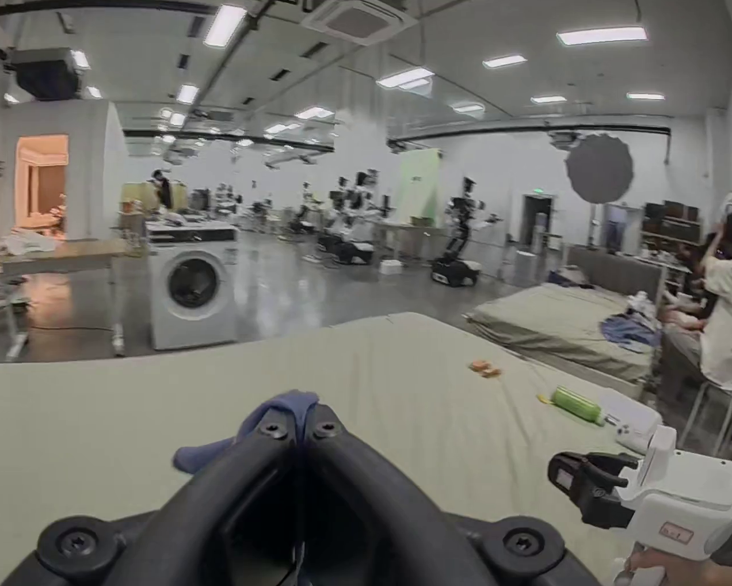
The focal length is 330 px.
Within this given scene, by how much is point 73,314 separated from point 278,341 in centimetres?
253.3

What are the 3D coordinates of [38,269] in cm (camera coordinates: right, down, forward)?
(-184.9, -9.4, 120.4)

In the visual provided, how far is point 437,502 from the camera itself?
0.510 m

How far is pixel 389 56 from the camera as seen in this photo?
23.433 ft

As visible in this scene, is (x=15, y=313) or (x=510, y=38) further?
(x=510, y=38)

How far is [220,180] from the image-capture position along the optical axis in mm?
7215

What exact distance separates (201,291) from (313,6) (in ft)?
11.578

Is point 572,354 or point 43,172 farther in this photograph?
point 43,172

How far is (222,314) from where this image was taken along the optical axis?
2081 mm

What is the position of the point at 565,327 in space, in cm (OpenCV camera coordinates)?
(123.1, 22.9, 178.5)

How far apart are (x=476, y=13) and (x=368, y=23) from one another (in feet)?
12.802

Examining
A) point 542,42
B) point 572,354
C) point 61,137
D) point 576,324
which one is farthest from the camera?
point 542,42

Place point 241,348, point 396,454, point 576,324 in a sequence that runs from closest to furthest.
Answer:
point 396,454
point 241,348
point 576,324

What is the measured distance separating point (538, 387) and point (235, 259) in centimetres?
188.1

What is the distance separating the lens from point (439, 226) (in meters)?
5.799

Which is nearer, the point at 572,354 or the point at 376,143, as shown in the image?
the point at 572,354

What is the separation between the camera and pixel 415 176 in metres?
5.870

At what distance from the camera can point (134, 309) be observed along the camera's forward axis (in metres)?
2.512

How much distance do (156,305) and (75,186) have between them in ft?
17.236

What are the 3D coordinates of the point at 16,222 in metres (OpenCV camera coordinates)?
(-6.643, -1.238, 3.624)

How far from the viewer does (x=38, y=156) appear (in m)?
3.821

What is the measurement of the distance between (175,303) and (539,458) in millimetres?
2083

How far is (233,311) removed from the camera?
213.7 centimetres
